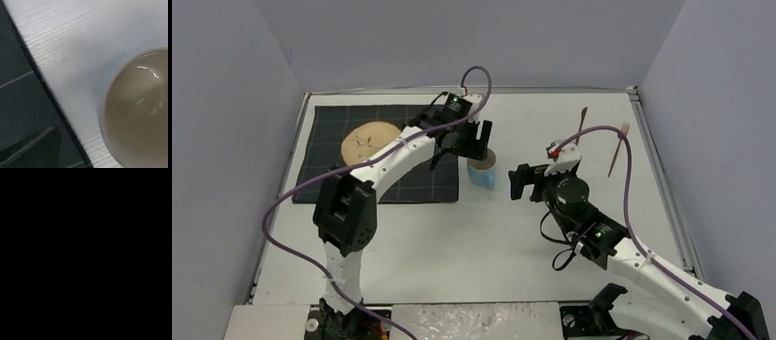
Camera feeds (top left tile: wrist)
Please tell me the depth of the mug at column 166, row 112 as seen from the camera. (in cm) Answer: Its depth is about 25 cm.
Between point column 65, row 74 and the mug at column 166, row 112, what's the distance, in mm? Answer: Just about 92 mm.
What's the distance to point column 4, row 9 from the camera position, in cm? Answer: It's 26 cm away.
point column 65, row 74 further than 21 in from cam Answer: no
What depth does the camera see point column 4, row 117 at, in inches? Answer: It's roughly 10 in from the lens.
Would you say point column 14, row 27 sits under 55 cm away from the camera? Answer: yes
